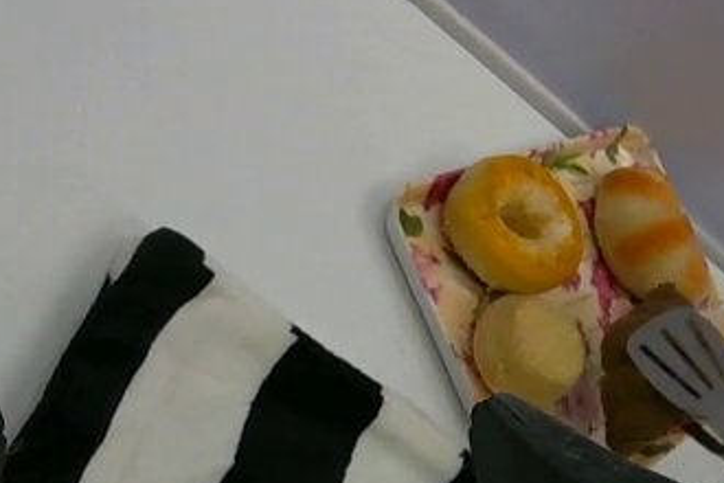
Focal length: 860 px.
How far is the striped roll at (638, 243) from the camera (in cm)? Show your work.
Actual size ≈ 6.0 cm
Edges: (603, 257), (692, 224)
Apparent size = √((692 - 603)² + (257 - 224)²) = 95 px
Depth = focal length · actual size / apparent size = 860 · 6.0 / 95 = 54.3 cm
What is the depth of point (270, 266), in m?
0.43
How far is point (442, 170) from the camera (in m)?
0.53
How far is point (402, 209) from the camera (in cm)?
49.2
